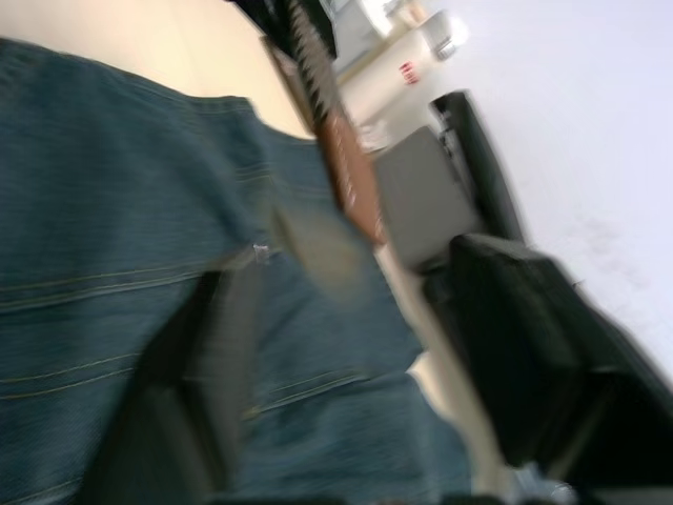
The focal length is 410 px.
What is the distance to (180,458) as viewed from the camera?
63 mm

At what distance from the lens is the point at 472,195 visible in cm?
54.1

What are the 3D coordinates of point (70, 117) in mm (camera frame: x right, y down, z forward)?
(-142, -70, 219)

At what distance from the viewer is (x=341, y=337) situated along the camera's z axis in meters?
0.34

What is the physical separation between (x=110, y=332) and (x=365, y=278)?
12.22 inches

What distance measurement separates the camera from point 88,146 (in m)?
0.22

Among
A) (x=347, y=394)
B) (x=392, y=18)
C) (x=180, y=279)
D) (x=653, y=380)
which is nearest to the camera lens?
(x=653, y=380)

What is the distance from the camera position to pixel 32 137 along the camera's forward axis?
7.79 inches

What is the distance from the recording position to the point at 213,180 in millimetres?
287

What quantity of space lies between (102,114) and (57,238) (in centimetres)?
9.1

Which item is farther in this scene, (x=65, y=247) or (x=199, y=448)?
(x=65, y=247)

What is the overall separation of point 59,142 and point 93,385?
0.12m

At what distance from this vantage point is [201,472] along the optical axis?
2.63 inches

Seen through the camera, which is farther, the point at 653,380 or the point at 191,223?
the point at 191,223

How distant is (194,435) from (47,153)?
0.20 m

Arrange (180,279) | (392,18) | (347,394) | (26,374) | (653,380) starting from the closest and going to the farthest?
(653,380) < (26,374) < (180,279) < (347,394) < (392,18)

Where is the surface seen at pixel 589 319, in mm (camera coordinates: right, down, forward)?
(40, 11, 65)

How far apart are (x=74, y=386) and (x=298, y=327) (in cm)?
15.8

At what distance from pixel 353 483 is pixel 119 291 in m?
0.17

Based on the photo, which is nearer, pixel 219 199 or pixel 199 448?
pixel 199 448

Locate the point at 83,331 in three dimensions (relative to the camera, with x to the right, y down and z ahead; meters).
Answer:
(-0.106, 0.035, 0.172)

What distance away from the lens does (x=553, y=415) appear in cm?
6.4

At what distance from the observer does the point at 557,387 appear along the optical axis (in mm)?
61
